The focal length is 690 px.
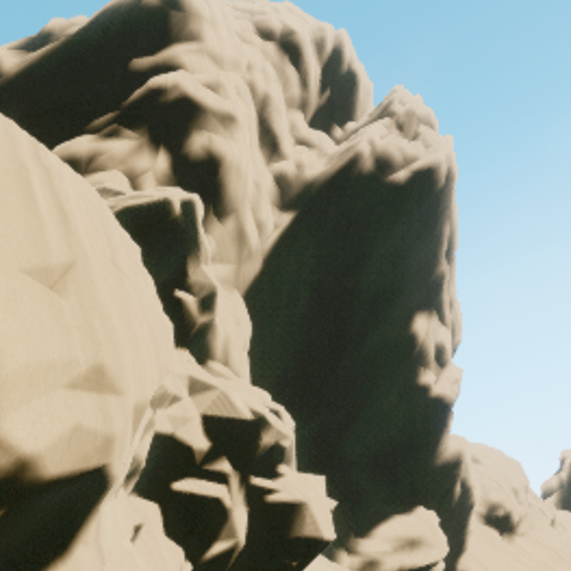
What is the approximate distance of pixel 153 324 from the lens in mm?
10179

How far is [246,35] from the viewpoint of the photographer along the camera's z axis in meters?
32.9

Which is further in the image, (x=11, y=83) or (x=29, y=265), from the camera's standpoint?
(x=11, y=83)

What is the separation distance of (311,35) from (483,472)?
3173 centimetres

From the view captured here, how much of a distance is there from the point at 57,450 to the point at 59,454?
6 centimetres

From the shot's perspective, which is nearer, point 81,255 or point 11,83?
point 81,255

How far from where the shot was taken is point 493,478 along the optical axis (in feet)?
158

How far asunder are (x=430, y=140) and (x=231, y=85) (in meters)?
13.6

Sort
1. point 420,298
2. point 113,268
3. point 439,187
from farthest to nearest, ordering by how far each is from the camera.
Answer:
point 420,298, point 439,187, point 113,268

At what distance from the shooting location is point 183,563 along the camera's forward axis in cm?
1456

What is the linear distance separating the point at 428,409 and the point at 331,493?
27.0 ft

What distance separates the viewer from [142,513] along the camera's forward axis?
13606 millimetres

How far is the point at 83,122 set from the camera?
2537cm

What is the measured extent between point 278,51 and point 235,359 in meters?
18.2

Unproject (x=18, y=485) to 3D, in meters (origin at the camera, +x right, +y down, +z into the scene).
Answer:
(-2.55, 1.89, 6.86)

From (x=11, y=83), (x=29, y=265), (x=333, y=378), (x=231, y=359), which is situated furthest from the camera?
(x=333, y=378)

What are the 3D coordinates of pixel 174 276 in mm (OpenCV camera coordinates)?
(-2993, -290, 19018)

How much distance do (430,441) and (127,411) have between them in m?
32.7

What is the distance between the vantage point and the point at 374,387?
117ft

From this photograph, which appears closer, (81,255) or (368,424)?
(81,255)

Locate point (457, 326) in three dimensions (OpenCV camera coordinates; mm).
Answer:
(10843, 2479, 43695)

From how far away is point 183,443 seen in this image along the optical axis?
15.7 metres

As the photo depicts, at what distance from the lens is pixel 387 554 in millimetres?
33015
